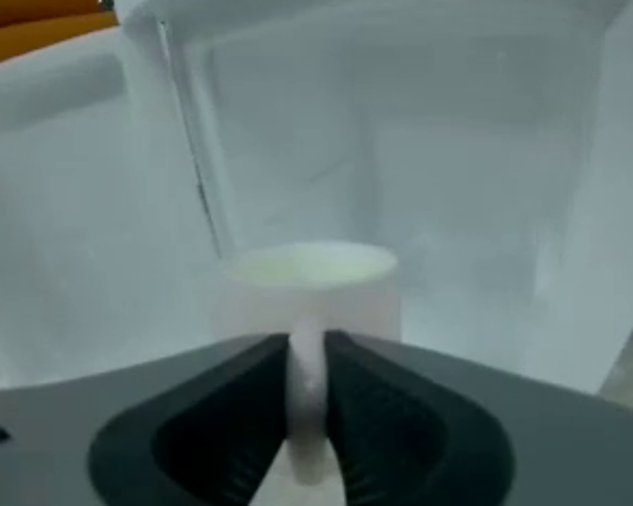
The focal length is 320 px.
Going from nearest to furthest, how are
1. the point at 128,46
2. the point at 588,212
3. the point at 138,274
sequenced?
1. the point at 588,212
2. the point at 128,46
3. the point at 138,274

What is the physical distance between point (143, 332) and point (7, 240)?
16.4 centimetres

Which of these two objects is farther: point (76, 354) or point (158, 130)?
point (76, 354)

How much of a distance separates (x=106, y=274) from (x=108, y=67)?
19.3cm

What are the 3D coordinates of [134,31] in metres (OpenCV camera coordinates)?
(-0.128, -0.148, 0.171)

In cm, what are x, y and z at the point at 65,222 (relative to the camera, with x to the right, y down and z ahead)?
(-22.8, -1.7, 25.2)

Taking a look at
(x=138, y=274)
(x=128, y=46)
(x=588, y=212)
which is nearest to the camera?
(x=588, y=212)

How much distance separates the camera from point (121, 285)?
0.30m

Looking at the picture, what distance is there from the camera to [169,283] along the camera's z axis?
1.010ft

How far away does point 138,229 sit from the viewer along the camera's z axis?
27.5 cm

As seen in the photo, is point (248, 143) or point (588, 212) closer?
point (588, 212)

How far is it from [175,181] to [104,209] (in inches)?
3.03

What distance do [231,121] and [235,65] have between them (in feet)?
0.14

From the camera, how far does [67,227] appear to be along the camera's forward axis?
10.02 inches

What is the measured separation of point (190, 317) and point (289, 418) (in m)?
0.25

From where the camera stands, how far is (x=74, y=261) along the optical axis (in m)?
0.27

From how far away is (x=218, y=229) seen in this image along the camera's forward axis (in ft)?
0.90

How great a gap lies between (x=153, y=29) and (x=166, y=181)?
12.2 centimetres

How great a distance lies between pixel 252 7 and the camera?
0.455 ft

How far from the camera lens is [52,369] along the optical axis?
0.31 m

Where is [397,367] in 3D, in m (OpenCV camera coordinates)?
(0.022, 0.031, 0.089)

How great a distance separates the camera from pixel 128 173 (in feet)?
0.81

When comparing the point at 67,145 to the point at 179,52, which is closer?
the point at 179,52
